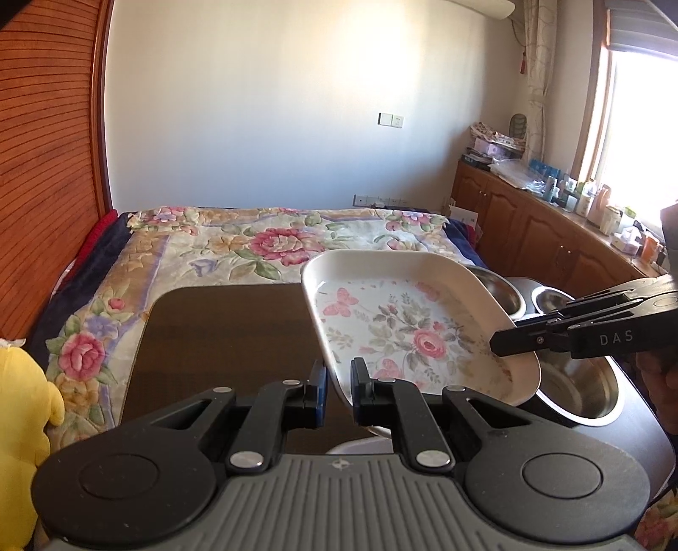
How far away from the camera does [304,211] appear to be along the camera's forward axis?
4.434 feet

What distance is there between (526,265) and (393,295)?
1695 millimetres

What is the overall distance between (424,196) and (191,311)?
2.180 metres

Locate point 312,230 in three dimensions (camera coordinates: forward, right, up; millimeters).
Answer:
(1236, -117, 250)

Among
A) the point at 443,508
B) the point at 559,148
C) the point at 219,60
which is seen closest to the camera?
the point at 443,508

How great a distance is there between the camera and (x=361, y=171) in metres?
2.049

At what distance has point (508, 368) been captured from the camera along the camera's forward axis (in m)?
0.189

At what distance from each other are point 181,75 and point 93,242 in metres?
1.321

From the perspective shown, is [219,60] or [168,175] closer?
[219,60]

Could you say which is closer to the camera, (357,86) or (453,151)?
(357,86)

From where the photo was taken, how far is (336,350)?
0.176 metres

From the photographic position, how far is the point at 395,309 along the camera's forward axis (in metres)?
0.211

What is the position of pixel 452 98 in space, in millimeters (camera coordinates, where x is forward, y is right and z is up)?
(1826, 788, 1378)

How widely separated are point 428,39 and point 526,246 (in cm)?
152.1

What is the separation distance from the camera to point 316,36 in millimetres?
1453

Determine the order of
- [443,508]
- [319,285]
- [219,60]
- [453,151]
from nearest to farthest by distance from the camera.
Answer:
[443,508]
[319,285]
[219,60]
[453,151]

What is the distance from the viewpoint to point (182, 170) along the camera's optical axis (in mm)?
1758

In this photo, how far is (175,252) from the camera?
94.1 cm

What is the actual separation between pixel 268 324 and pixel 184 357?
4.29 inches

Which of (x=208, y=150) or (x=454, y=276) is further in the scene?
(x=208, y=150)

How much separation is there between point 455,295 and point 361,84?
1982mm

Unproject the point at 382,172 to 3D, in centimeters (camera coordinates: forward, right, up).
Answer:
(207.9, 28.9, 84.1)

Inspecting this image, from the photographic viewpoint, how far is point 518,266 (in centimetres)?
163.5
